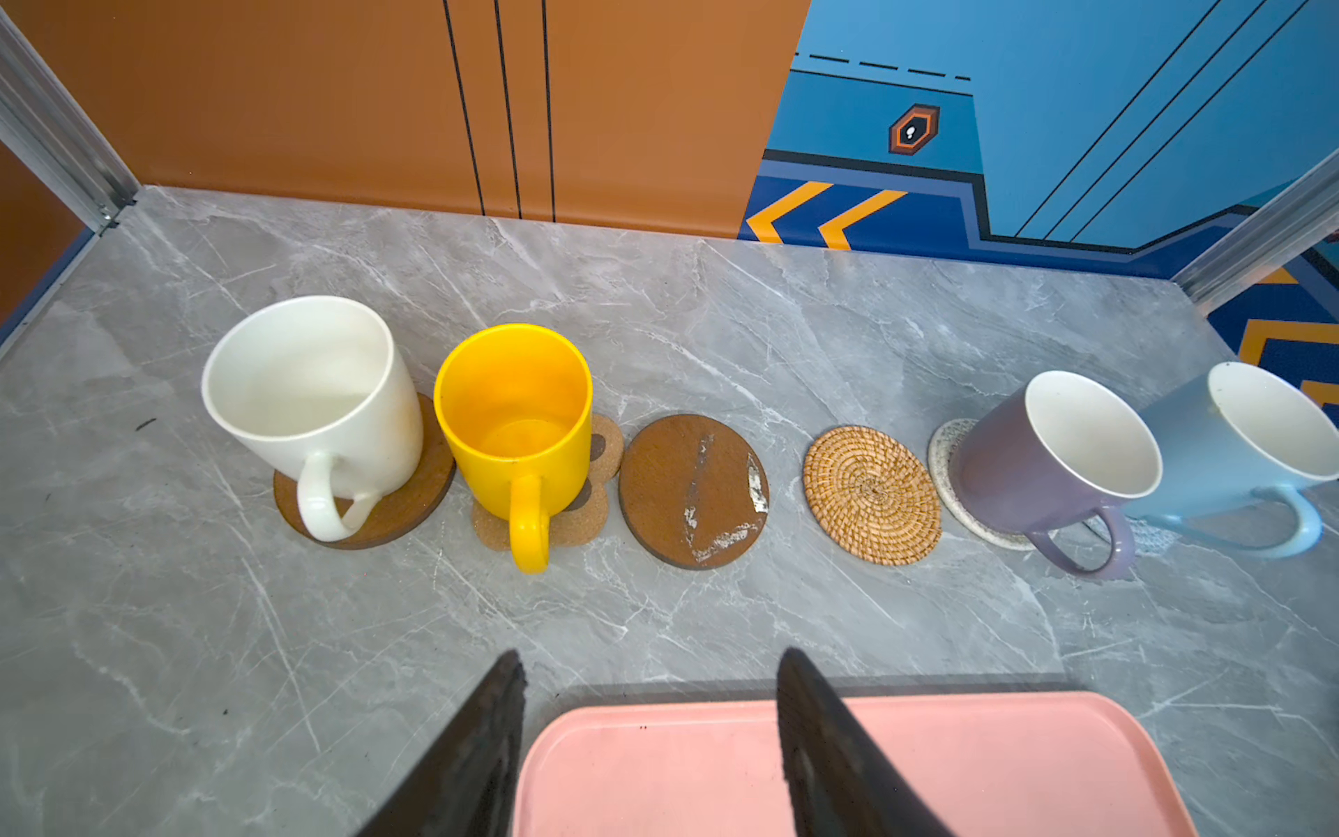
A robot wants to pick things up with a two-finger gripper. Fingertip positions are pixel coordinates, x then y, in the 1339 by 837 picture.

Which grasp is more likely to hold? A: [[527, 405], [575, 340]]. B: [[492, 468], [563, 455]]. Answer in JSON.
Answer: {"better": "A", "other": "too_narrow"}

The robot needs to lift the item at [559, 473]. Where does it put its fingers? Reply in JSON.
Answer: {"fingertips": [[435, 424], [597, 450]]}

